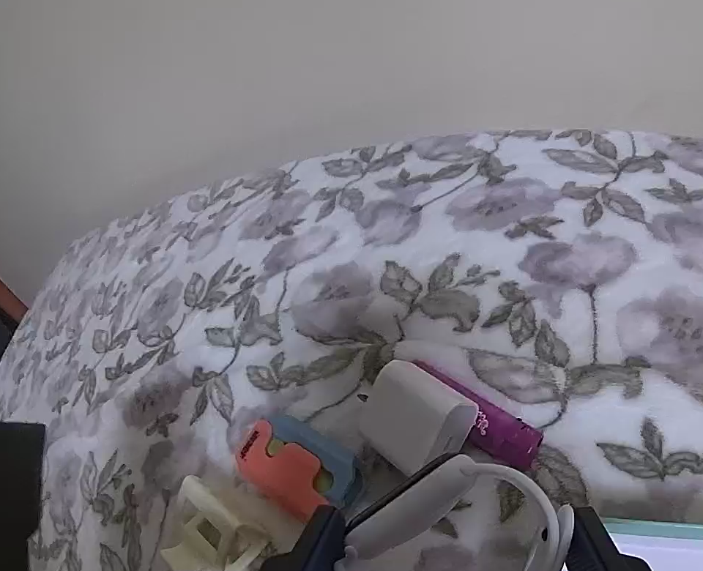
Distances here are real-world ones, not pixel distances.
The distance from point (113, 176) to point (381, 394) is 0.619 meters.
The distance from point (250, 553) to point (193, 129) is 0.481 meters.
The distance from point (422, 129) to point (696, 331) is 0.302 meters.
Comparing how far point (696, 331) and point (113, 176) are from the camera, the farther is point (113, 176).
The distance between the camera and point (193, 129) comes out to 0.517 meters.
